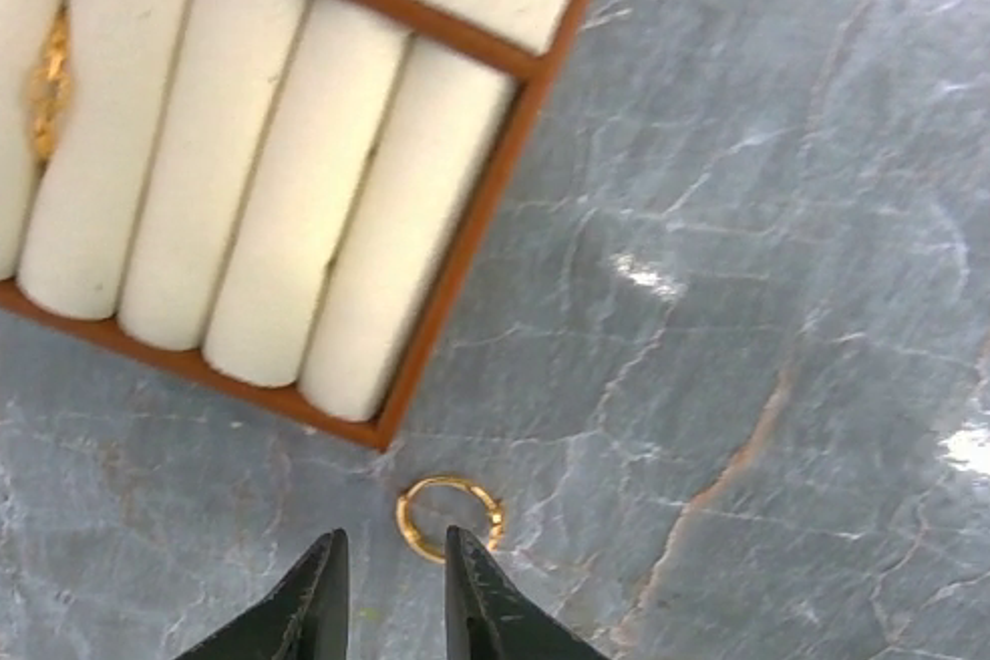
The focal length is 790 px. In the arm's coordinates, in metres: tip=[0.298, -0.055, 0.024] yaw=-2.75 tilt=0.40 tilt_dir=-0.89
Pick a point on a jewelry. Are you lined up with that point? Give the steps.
Jewelry: at (421, 546)
Going straight down, the gripper lands at: (404, 507)
Gap right in the image ≈ 0.003 m
Gap up in the image ≈ -0.010 m
Image right, in the arm's axes = (cos(yaw), sin(yaw)) = (cos(-2.75), sin(-2.75)) = (-0.924, -0.382)
Image up, in the arm's axes = (-sin(yaw), cos(yaw)) = (0.382, -0.924)
Move = gap right × image right + gap up × image up = 0.003 × (-0.924, -0.382) + (-0.010) × (0.382, -0.924) = (-0.007, 0.008) m
Target = tip + move = (0.298, -0.055) + (-0.007, 0.008) = (0.291, -0.047) m
Length of the move = √((-0.007)² + 0.008²) = 0.011 m
Lined up (within 0.02 m)? 0.011 < 0.02, so yes
